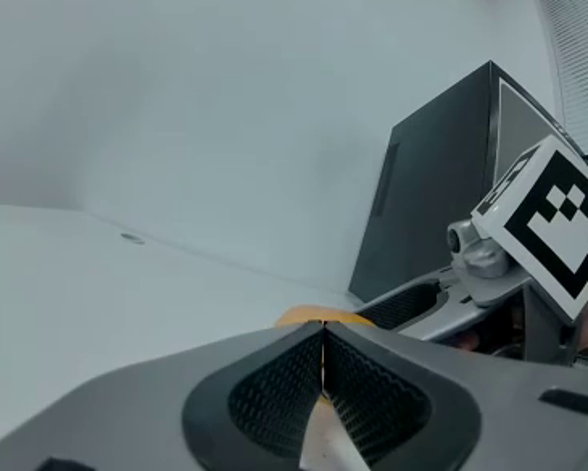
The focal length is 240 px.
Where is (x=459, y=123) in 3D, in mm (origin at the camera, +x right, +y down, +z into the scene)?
(280, -184, 327)

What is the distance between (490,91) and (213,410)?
0.464m

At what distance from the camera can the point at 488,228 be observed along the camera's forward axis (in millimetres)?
89

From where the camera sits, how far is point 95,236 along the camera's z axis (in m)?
0.403

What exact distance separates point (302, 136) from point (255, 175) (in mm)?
161

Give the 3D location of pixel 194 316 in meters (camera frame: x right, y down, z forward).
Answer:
(-0.117, 0.096, 0.277)

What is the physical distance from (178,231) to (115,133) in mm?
316

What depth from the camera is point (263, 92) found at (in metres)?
0.585

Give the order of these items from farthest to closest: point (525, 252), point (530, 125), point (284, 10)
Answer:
point (284, 10), point (530, 125), point (525, 252)

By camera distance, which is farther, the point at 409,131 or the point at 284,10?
the point at 284,10

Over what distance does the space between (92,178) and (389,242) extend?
738 millimetres

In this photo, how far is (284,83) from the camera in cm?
59.1

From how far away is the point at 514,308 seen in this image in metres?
0.090

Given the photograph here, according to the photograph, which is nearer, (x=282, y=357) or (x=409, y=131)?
(x=282, y=357)

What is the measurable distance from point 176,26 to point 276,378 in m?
0.870

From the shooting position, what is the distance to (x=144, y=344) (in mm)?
190

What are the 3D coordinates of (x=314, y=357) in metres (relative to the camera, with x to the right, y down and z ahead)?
(0.008, 0.053, 0.102)

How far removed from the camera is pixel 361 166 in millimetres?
625

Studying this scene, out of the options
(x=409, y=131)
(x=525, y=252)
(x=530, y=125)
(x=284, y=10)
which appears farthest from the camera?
(x=284, y=10)

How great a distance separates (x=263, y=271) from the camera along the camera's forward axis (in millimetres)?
608

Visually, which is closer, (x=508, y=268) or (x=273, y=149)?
(x=508, y=268)

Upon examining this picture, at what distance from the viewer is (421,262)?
1.170 ft

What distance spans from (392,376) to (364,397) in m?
0.022
